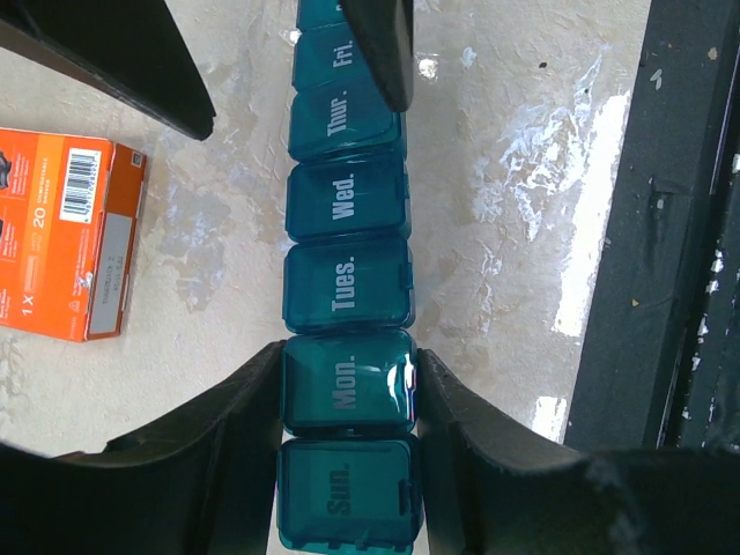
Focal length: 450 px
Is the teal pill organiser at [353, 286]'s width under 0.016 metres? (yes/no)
No
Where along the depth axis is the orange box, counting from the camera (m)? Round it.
0.22 metres
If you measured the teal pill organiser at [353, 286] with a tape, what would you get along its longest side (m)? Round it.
0.04 metres
